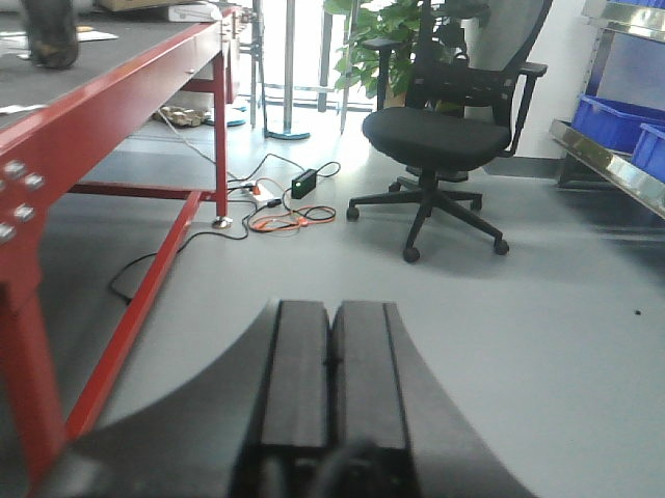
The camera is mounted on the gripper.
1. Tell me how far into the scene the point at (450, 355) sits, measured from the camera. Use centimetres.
143.6 cm
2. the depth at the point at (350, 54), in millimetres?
2961 mm
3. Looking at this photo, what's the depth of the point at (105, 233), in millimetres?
1850 mm
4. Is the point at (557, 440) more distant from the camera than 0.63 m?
yes
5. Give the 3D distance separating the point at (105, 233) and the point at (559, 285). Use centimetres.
161.9 cm
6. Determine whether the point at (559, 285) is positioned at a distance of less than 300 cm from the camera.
yes
